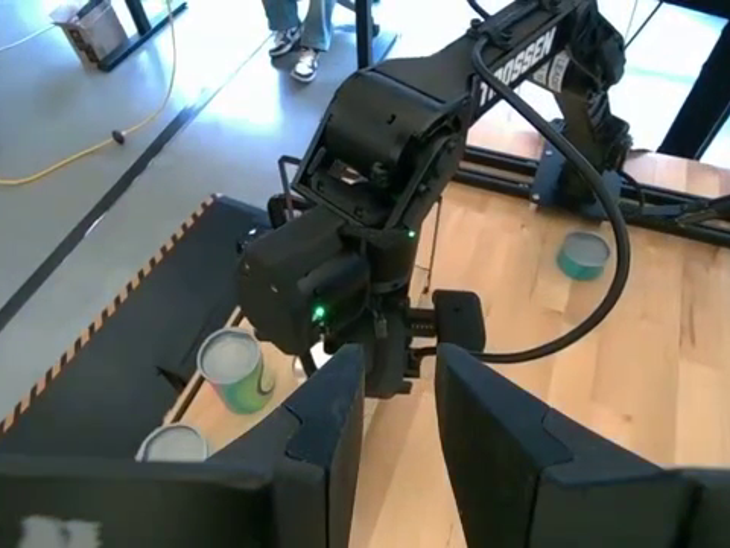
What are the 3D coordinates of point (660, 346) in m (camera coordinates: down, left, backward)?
(0.092, -0.375, -0.630)

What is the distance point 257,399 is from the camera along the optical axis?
21.11 inches

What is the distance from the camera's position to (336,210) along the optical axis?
11.54 inches

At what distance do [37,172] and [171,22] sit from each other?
4.518 ft

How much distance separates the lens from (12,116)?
2453 mm

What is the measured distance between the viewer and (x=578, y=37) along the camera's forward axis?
0.384 meters

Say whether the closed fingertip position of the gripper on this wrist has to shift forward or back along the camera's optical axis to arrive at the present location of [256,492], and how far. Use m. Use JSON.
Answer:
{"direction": "back", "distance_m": 0.075}

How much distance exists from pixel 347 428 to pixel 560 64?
442 millimetres

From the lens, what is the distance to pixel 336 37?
2806 mm

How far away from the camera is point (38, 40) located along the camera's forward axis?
289.9 cm

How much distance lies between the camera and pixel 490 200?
790mm

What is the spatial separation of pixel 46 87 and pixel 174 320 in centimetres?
185.0

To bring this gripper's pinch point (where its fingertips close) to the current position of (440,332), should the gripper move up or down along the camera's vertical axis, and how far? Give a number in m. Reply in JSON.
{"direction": "down", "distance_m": 0.026}

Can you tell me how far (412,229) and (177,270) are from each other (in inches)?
65.22

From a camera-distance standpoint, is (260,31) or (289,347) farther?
(260,31)

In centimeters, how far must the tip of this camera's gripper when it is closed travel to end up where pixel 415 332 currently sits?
28.1

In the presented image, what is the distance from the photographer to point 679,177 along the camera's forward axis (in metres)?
0.793

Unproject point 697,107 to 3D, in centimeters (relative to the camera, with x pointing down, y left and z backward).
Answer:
(-34.2, -68.3, -102.4)

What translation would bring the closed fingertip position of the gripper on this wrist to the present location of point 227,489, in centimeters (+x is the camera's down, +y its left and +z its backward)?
(-0.5, 1.7, 7.5)

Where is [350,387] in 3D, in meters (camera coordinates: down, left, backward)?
(0.019, 0.002, -0.083)

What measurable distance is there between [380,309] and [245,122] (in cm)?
224.5

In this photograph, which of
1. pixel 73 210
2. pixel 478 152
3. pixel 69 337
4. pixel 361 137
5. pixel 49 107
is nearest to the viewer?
pixel 361 137

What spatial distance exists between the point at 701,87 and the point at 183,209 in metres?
1.767

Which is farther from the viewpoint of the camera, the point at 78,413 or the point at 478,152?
the point at 78,413

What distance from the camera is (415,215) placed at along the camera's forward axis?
289mm

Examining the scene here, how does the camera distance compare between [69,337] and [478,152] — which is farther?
[69,337]

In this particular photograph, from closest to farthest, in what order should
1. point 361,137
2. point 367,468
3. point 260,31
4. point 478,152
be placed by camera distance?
point 361,137 → point 367,468 → point 478,152 → point 260,31
